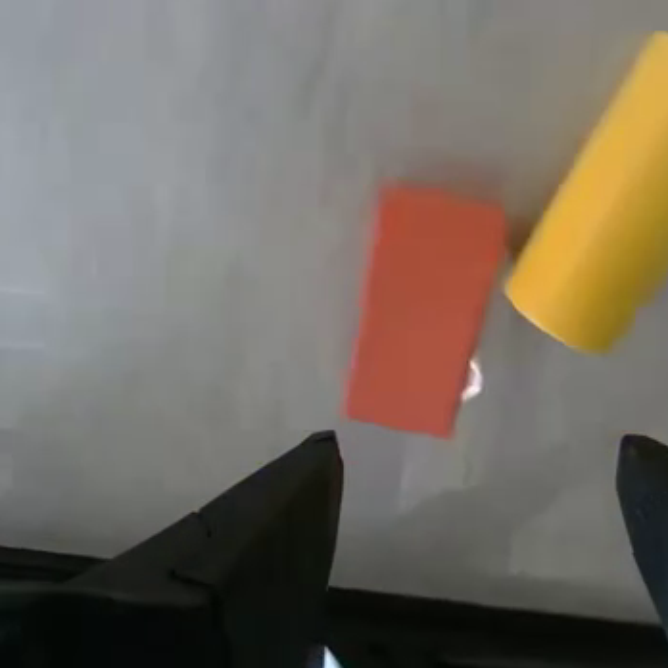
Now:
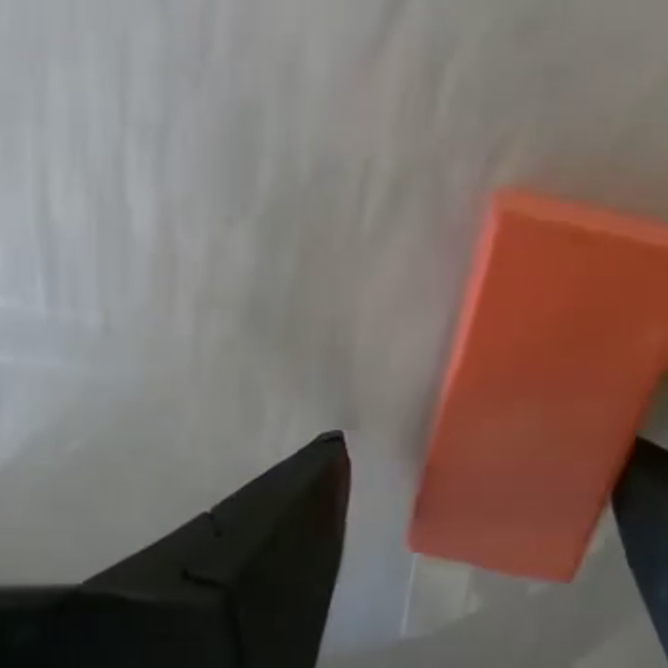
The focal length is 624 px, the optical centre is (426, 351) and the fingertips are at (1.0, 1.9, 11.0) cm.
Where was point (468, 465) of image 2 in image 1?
[379, 367]
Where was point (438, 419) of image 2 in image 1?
[357, 339]
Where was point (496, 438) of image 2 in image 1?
[393, 345]
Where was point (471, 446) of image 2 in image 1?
[378, 350]
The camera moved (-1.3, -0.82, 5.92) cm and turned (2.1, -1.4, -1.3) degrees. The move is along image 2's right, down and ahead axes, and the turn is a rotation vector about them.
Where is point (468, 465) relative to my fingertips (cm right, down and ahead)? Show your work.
In image 1: (379, 367)
Lens distortion: small
Corrected for the turn = (379, 367) rotated by (-2.1, 1.4, 1.3) degrees = (394, 389)
Shift in y = 389 - 465 = -76 px
Pixels from centre = 389 - 351 = 38 px
Depth = (focal length × move down - pixels from centre × move ahead) / shift = (624 × (-0.82) - 38 × 5.92) / (-76) = (-511.68 - 224.96) / (-76) = -736.64 / (-76) = 9.7 cm
Right of the camera = (x - centre x) × depth / focal length = (468 - 426) × 9.7 / 624 = 0.7 cm
Down from the camera = (y - centre y) × depth / focal length = (465 - 351) × 9.7 / 624 = 1.8 cm
Offset = (right, down, depth) - fingertips = (0.7, 1.8, 9.7) - (1.0, 1.9, 11.0) = (-0.3, -0.1, -1.3) cm
Would closing now pinch that exact spot? yes
